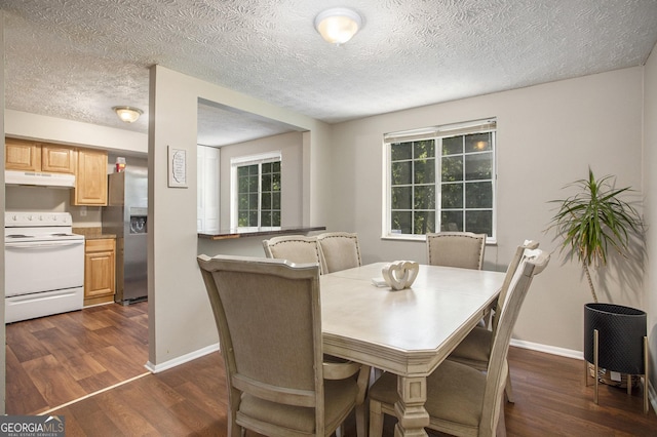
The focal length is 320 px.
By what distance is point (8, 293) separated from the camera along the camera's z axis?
3533mm

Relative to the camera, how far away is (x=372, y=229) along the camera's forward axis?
392 cm

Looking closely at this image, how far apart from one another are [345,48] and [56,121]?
377cm

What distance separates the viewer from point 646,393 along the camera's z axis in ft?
6.40

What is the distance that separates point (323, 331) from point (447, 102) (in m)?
2.98

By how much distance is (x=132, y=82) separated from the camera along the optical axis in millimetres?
2885

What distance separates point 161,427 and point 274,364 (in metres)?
1.25

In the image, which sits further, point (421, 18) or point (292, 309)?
point (421, 18)

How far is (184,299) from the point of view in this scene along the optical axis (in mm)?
2729

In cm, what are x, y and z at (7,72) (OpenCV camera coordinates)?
(-263, -120, 266)

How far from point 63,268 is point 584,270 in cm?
549

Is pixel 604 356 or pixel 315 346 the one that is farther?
pixel 604 356

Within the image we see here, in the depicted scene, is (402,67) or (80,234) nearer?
(402,67)

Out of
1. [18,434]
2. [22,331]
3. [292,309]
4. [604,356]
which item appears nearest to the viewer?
[292,309]

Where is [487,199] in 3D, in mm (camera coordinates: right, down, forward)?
(1598, -191, 3266)

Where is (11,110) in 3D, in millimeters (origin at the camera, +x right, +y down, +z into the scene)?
(-3514, -1202, 3598)

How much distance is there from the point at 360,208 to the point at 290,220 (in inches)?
41.5

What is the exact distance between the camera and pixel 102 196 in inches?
179

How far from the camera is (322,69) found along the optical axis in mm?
2617

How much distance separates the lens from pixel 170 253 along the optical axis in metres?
2.62

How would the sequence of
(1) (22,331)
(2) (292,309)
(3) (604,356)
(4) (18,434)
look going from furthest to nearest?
1. (1) (22,331)
2. (3) (604,356)
3. (4) (18,434)
4. (2) (292,309)

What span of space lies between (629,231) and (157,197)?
3.72m

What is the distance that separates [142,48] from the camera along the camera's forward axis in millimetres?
2285
